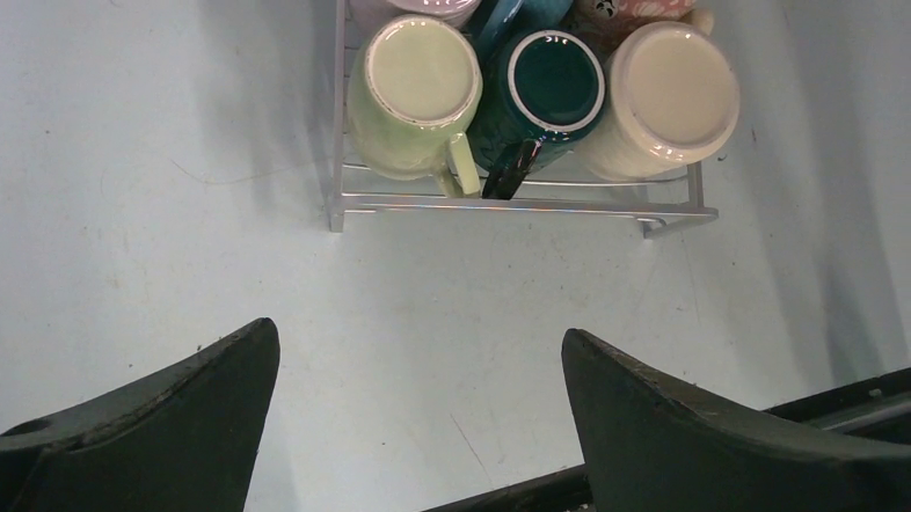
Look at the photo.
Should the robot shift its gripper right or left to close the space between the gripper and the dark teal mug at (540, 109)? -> right
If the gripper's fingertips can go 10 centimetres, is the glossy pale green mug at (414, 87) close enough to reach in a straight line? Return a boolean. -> false
